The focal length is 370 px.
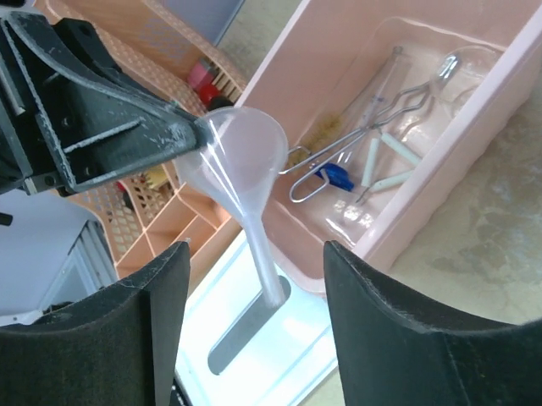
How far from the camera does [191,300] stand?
1.775 ft

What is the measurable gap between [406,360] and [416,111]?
1.326 ft

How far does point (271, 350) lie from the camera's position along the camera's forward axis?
44.4 centimetres

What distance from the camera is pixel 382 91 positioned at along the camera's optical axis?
0.45 m

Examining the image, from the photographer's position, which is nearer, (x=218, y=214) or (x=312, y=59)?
(x=312, y=59)

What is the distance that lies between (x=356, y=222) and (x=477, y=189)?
126 mm

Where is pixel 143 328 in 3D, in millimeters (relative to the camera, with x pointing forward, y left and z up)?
(86, 31, -30)

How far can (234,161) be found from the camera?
184mm

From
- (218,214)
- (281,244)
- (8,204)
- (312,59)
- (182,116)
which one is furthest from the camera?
(8,204)

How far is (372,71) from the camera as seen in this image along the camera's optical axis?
1.494 feet

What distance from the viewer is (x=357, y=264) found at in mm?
113

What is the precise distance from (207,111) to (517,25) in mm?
441

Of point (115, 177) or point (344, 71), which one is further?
point (344, 71)

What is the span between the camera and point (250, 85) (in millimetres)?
381

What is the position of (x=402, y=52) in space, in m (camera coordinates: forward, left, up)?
(0.446, -0.157, 0.181)

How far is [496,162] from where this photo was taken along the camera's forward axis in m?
0.36

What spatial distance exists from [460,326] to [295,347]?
0.39 metres

